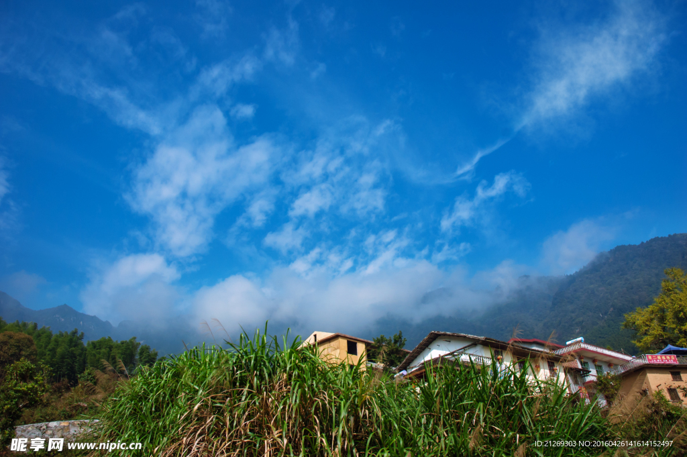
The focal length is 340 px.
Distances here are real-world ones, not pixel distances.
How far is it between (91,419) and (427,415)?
287 inches

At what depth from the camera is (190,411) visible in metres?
5.39

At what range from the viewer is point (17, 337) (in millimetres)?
48094

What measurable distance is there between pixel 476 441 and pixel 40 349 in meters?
79.2

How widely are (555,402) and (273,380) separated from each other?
426 cm

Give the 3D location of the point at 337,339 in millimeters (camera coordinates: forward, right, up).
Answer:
(34781, -581, -11281)

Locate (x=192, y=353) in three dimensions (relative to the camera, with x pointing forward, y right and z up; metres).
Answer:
(7.09, -3.13, -2.59)

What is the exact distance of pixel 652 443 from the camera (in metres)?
5.14

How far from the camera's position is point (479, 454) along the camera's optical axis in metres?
4.66

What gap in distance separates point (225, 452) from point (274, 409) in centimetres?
86

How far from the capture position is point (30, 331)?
68.2 m

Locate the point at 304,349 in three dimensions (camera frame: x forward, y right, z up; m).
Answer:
(5.94, -0.67, -2.11)

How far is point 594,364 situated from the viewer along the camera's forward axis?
1172 inches

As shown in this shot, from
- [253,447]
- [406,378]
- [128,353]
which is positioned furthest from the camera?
[128,353]

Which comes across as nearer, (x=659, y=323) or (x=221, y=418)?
(x=221, y=418)

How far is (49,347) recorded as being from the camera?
6003cm

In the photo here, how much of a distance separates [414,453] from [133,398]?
17.6 feet

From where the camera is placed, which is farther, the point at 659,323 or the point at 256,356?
the point at 659,323

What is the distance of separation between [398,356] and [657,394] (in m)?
27.5

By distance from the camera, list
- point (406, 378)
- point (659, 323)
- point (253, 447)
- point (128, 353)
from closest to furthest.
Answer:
point (253, 447)
point (406, 378)
point (659, 323)
point (128, 353)

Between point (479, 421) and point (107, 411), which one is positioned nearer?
point (479, 421)

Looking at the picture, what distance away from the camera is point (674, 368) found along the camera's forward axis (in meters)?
25.4

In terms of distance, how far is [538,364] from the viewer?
5.45 meters
